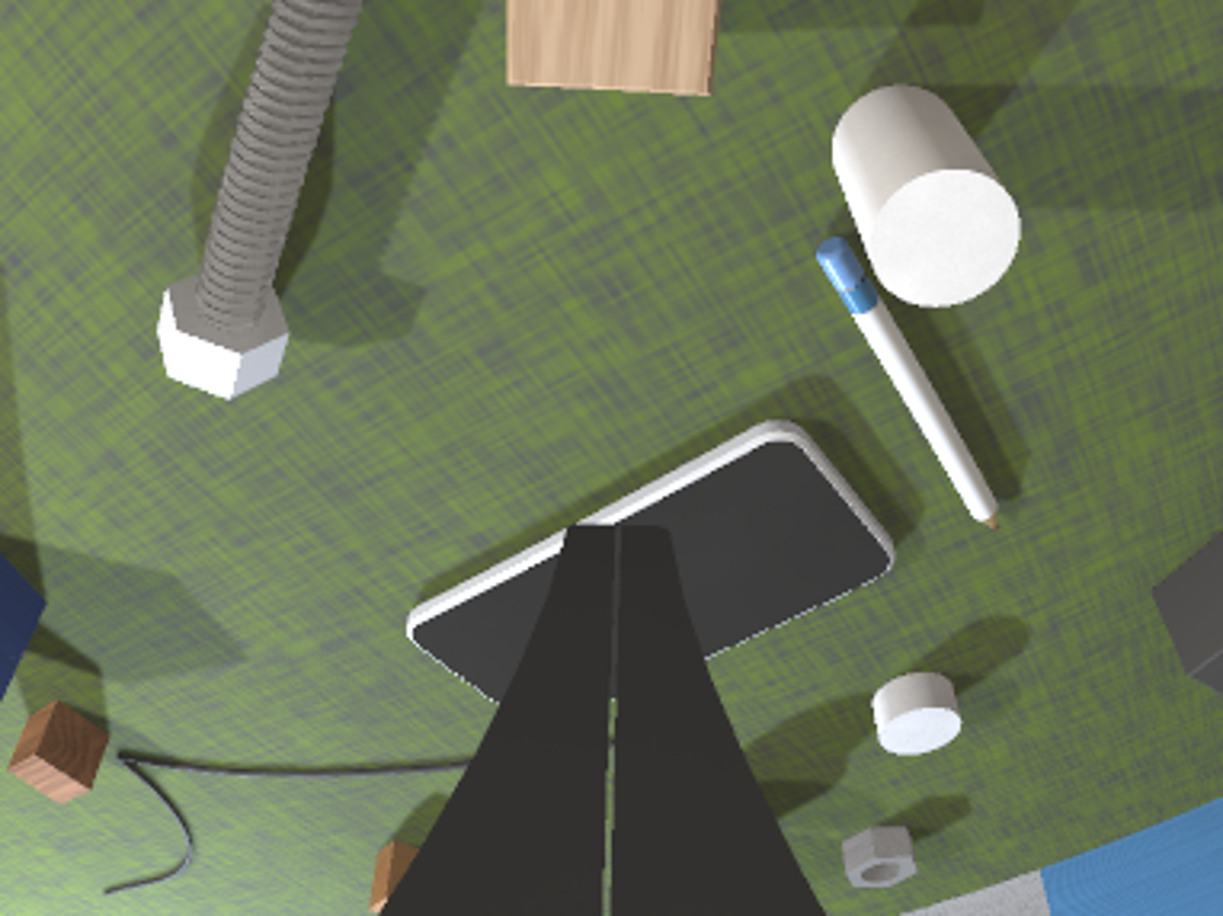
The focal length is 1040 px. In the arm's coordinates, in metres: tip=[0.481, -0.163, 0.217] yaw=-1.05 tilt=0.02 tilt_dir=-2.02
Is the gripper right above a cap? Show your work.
Cap: pixel (917, 712)
Spot straight below the gripper: (623, 105)
Offset right in the picture ≈ 0.116 m
Offset up in the picture ≈ -0.221 m
Picture right, in the arm's axes = (cos(yaw), sin(yaw)) = (cos(-1.05), sin(-1.05)) = (0.498, -0.867)
Picture up, in the arm's axes = (-sin(yaw), cos(yaw)) = (0.867, 0.498)
Move = offset right × picture right + offset up × picture up = 0.116 × (0.498, -0.867) + (-0.221) × (0.867, 0.498) = (-0.134, -0.211) m
Target = tip + move = (0.481, -0.163) + (-0.134, -0.211) = (0.347, -0.374) m
Length of the move = √((-0.134)² + (-0.211)²) = 0.250 m
Lined up (within 0.02 m)? 0.250 ≥ 0.02, so no
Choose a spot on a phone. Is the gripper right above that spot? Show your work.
Phone: pixel (731, 542)
Spot straight below the gripper: (623, 105)
Offset right in the picture ≈ 0.038 m
Offset up in the picture ≈ -0.138 m
Picture right, in the arm's axes = (cos(yaw), sin(yaw)) = (cos(-1.05), sin(-1.05)) = (0.498, -0.867)
Picture up, in the arm's axes = (-sin(yaw), cos(yaw)) = (0.867, 0.498)
Move = offset right × picture right + offset up × picture up = 0.038 × (0.498, -0.867) + (-0.138) × (0.867, 0.498) = (-0.101, -0.102) m
Target = tip + move = (0.481, -0.163) + (-0.101, -0.102) = (0.380, -0.265) m
Length of the move = √((-0.101)² + (-0.102)²) = 0.144 m
Lined up (within 0.02 m)? 0.144 ≥ 0.02, so no
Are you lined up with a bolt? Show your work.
Bolt: pixel (270, 161)
Spot straight below the gripper: (623, 105)
Offset right in the picture ≈ -0.082 m
Offset up in the picture ≈ -0.005 m
Picture right, in the arm's axes = (cos(yaw), sin(yaw)) = (cos(-1.05), sin(-1.05)) = (0.498, -0.867)
Picture up, in the arm's axes = (-sin(yaw), cos(yaw)) = (0.867, 0.498)
Move = offset right × picture right + offset up × picture up = -0.082 × (0.498, -0.867) + (-0.005) × (0.867, 0.498) = (-0.045, 0.069) m
Target = tip + move = (0.481, -0.163) + (-0.045, 0.069) = (0.436, -0.094) m
Length of the move = √((-0.045)² + 0.069²) = 0.082 m
Lined up (within 0.02 m)? 0.082 ≥ 0.02, so no
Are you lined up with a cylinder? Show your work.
Cylinder: pixel (923, 196)
Spot straight below the gripper: (623, 105)
Offset right in the picture ≈ 0.062 m
Offset up in the picture ≈ 0.003 m
Picture right, in the arm's axes = (cos(yaw), sin(yaw)) = (cos(-1.05), sin(-1.05)) = (0.498, -0.867)
Picture up, in the arm's axes = (-sin(yaw), cos(yaw)) = (0.867, 0.498)
Move = offset right × picture right + offset up × picture up = 0.062 × (0.498, -0.867) + 0.003 × (0.867, 0.498) = (0.033, -0.052) m
Target = tip + move = (0.481, -0.163) + (0.033, -0.052) = (0.514, -0.215) m
Length of the move = √(0.033² + (-0.052)²) = 0.062 m
Lined up (within 0.02 m)? 0.062 ≥ 0.02, so no
